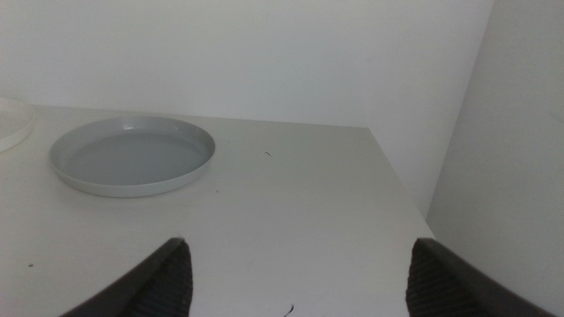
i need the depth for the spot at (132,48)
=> It's roughly 23.3 inches from the lens.
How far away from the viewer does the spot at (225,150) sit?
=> 21.6 inches, roughly.
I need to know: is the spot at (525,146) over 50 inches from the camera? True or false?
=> false
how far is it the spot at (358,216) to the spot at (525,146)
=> Roughly 10.0 inches.
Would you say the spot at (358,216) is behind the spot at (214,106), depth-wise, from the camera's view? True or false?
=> false
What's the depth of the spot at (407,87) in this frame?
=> I'd estimate 25.4 inches.
